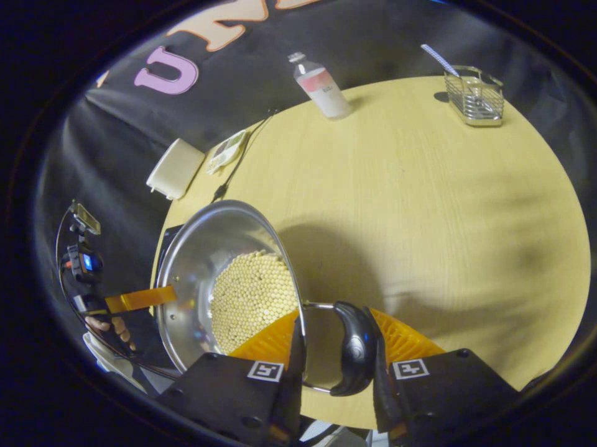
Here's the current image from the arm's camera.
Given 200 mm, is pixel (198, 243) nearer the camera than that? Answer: no
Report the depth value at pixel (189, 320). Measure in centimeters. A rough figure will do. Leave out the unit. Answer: 25
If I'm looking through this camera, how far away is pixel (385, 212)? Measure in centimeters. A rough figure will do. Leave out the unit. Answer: 23
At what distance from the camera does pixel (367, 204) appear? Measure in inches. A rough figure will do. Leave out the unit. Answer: 10
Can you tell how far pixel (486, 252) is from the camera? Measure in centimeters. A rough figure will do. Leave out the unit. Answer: 14
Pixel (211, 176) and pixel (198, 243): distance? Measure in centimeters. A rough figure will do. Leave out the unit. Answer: 42
